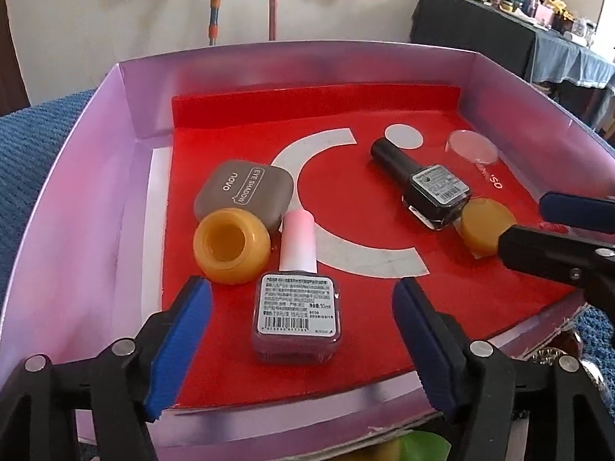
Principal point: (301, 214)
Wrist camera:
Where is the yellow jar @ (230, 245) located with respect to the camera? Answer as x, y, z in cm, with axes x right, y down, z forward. [-3.2, 2.1, 14.7]
